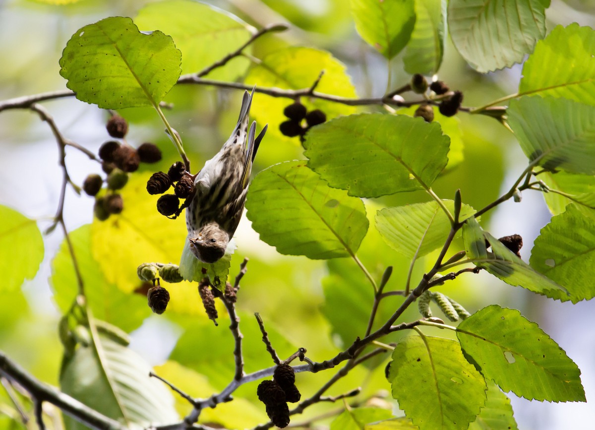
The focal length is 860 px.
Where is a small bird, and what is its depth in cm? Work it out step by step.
Position in the image: (223, 190)
Edges: (199, 259), (253, 89)
Apparent size = √((253 − 199)² + (259 − 89)²) = 178 px
Actual size ≈ 10.6 cm
Depth = focal length × actual size ÷ apparent size = 860 × 10.6 ÷ 178 = 51.2 cm
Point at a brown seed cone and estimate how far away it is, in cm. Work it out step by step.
Position in the image: (208, 301)
Edges: (201, 281), (215, 323)
Apparent size = √((215 − 201)² + (323 − 281)²) = 44 px
Actual size ≈ 2.6 cm
Depth = focal length × actual size ÷ apparent size = 860 × 2.6 ÷ 44 = 50.8 cm
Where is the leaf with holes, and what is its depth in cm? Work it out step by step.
Position in the image: (378, 153)
Edges: (305, 152), (446, 153)
Apparent size = √((446 − 305)² + (153 − 152)²) = 141 px
Actual size ≈ 8.1 cm
Depth = focal length × actual size ÷ apparent size = 860 × 8.1 ÷ 141 = 49.4 cm
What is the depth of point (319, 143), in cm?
48.7
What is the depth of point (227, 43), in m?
0.730
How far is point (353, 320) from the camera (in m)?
0.751
